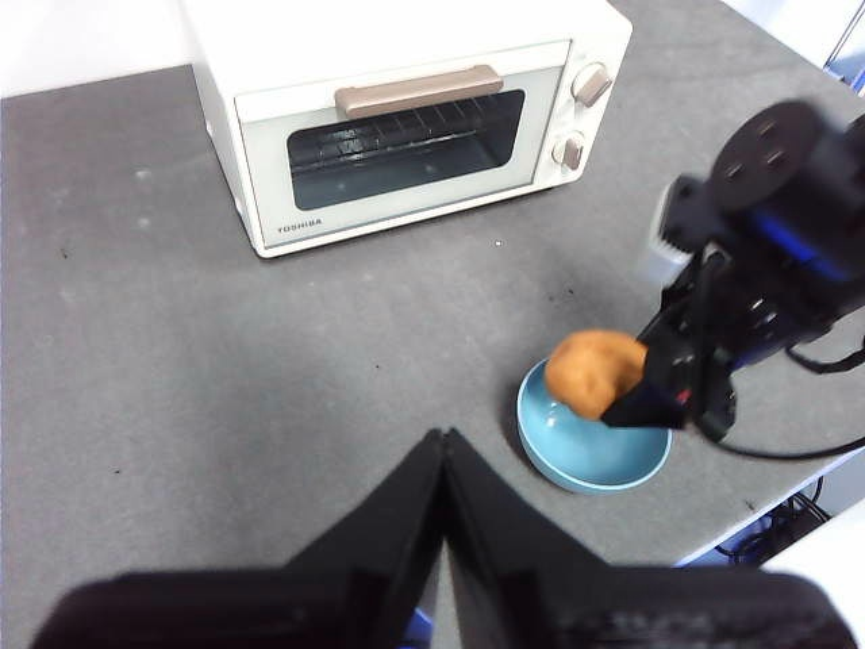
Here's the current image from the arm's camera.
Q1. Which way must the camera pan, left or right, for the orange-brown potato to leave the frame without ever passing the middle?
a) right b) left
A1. b

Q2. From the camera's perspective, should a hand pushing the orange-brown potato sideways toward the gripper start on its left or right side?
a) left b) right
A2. b

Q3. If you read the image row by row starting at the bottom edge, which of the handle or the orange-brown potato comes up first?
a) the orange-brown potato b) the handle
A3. a

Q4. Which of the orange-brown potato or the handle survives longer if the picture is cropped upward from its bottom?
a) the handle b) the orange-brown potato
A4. a

